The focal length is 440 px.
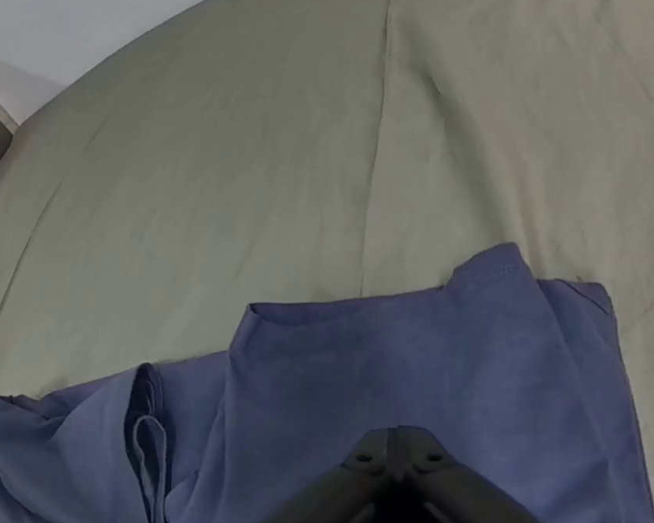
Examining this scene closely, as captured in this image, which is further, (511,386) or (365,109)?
(365,109)

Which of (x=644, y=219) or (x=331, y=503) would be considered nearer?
(x=331, y=503)

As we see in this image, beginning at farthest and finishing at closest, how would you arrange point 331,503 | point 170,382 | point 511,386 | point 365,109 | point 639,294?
1. point 365,109
2. point 170,382
3. point 639,294
4. point 511,386
5. point 331,503

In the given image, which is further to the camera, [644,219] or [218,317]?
[218,317]

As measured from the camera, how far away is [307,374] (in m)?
0.220

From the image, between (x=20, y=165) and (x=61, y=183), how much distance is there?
0.335m

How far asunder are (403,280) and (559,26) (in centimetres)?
30.1

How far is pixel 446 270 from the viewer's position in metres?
0.242

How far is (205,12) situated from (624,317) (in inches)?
36.97

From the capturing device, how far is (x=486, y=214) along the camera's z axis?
0.251 meters

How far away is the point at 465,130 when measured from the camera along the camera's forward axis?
0.298 m

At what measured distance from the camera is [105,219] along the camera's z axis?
1.463ft

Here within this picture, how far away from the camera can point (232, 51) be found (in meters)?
0.587

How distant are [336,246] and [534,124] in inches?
6.46

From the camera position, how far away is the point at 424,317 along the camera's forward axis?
0.204 m

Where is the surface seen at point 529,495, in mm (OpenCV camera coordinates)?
(68, 83, 130)

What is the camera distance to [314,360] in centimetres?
22.5

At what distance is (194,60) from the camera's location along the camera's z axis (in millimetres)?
639

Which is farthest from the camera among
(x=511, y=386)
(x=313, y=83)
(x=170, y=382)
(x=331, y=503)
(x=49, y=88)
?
(x=49, y=88)

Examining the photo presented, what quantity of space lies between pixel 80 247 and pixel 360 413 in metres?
0.384

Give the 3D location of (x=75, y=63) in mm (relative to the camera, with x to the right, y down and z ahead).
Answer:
(-713, -532, 1030)

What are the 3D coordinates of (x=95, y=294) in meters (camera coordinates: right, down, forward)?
(-0.215, 0.030, 0.376)

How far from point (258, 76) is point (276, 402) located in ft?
1.326
